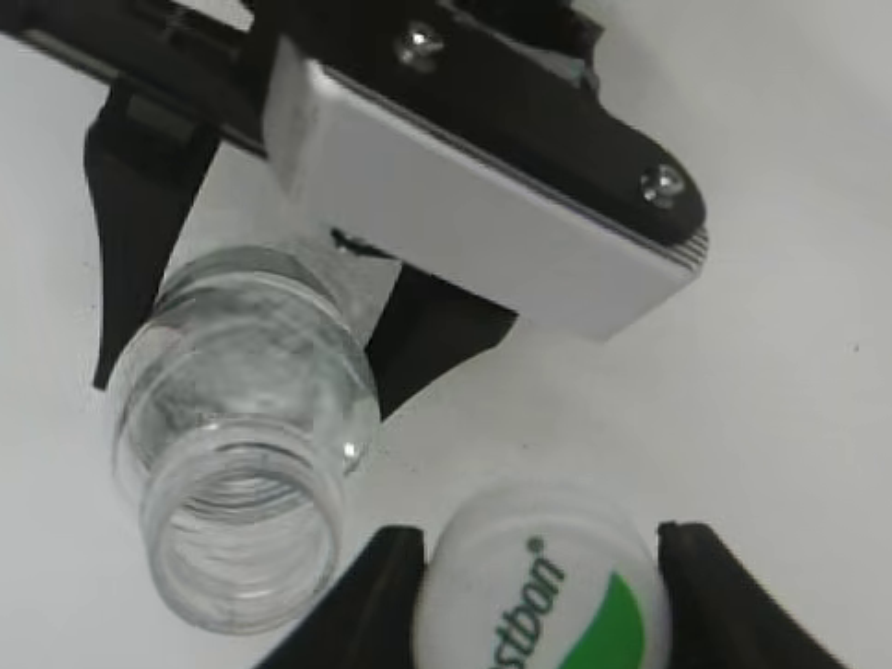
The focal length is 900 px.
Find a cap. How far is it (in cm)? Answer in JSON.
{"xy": [544, 636], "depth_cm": 9.9}
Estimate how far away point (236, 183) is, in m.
0.278
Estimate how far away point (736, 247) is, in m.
0.332
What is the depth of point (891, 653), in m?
0.393
